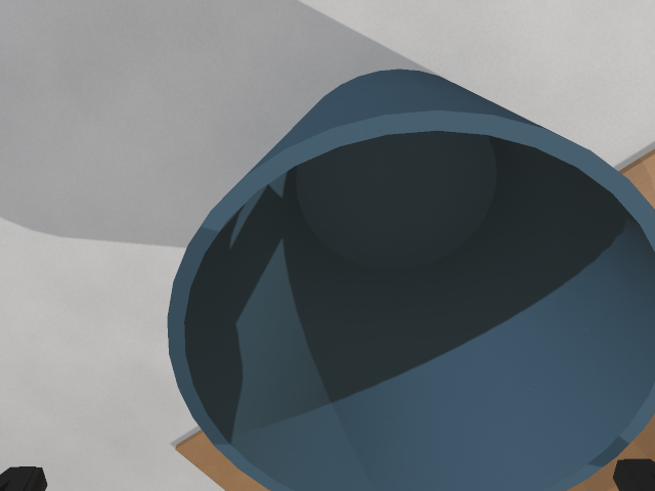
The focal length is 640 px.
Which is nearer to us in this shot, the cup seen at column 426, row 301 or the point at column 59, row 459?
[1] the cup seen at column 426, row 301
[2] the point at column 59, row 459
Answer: [1] the cup seen at column 426, row 301
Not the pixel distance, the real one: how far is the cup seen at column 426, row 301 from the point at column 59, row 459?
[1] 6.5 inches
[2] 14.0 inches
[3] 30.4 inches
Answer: [1] 6.5 inches
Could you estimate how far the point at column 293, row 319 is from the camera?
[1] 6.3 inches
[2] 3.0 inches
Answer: [1] 6.3 inches
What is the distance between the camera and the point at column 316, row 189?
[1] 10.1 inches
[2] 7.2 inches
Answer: [2] 7.2 inches
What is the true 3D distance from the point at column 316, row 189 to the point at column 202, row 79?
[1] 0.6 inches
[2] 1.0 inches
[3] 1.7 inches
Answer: [3] 1.7 inches
